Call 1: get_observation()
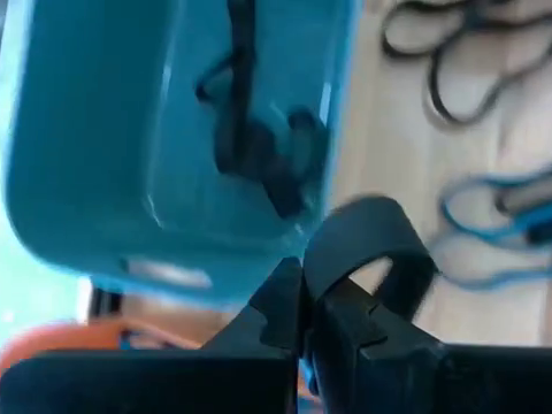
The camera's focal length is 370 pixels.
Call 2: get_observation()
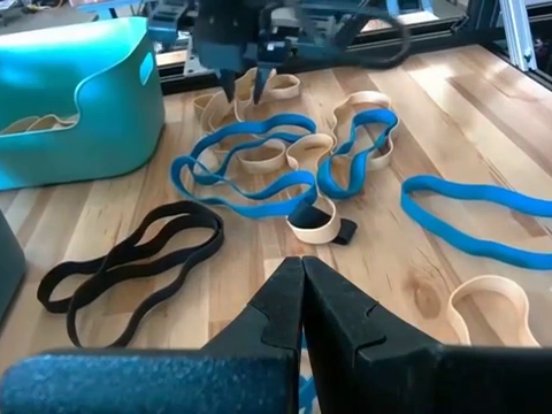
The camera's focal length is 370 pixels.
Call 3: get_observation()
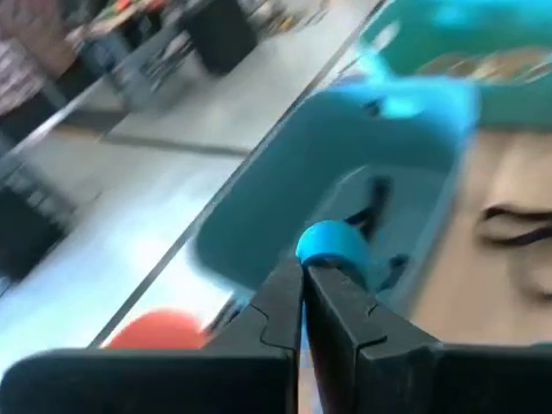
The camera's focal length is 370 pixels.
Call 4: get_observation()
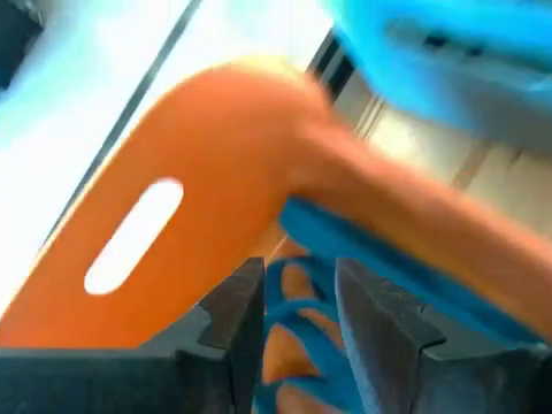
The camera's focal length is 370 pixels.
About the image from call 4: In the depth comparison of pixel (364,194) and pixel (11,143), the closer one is pixel (364,194).
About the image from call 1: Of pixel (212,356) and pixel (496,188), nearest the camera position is pixel (212,356).
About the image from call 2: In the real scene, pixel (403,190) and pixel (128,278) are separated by 0.242 m, point to point.
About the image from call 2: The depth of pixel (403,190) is 0.323 m.
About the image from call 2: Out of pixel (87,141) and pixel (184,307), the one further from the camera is pixel (87,141).
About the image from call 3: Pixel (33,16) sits 3.902 m from the camera.
